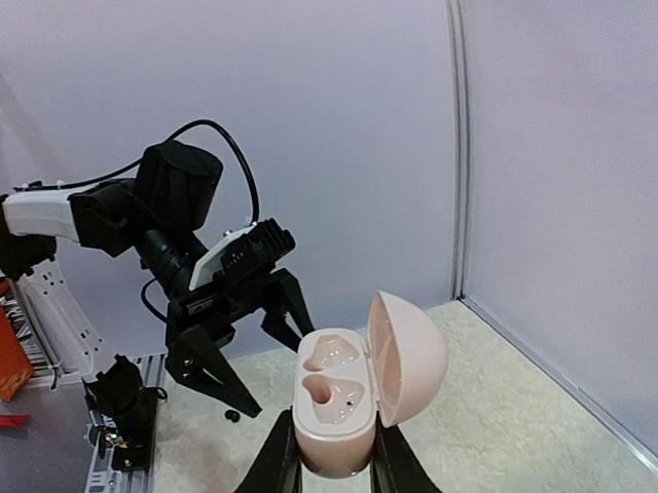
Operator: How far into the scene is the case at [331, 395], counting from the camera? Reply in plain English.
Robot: Roughly 81mm.
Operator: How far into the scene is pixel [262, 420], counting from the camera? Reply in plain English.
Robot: Roughly 538mm.
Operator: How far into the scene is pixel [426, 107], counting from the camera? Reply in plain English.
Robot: Roughly 688mm.
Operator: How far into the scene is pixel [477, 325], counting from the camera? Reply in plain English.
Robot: Roughly 723mm.
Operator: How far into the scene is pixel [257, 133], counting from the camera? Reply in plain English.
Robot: Roughly 617mm.
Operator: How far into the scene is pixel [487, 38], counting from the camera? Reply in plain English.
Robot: Roughly 573mm.
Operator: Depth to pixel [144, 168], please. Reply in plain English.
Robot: Close to 270mm.
